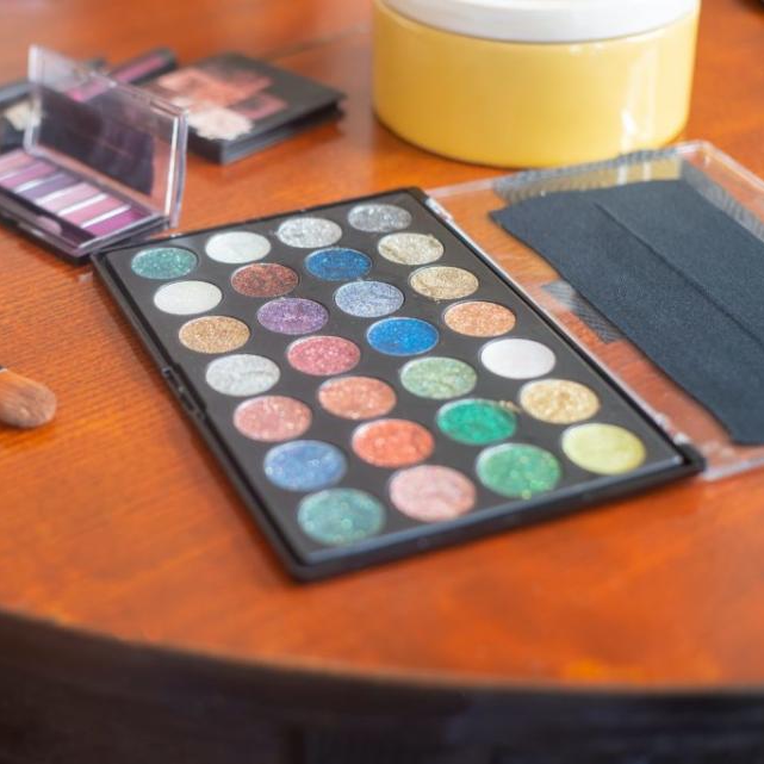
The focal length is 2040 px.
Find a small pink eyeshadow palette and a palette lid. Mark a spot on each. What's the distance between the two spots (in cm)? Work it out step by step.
Small pink eyeshadow palette: pixel (84, 165), depth ≈ 83.4 cm
Palette lid: pixel (107, 131), depth ≈ 82.0 cm
Difference across the image ≈ 1.6 cm
Depth difference = 83.4 - 82.0 = 1.4 cm
Total distance = √(difference across the image² + depth difference²) = √(1.6² + 1.4²) = 2.1 cm
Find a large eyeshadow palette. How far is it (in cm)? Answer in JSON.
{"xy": [380, 384], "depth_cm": 68.9}
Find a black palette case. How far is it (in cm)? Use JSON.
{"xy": [383, 370], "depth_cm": 69.5}
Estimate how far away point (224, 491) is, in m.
0.662
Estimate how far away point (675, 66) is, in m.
0.828
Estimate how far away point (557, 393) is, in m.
0.682
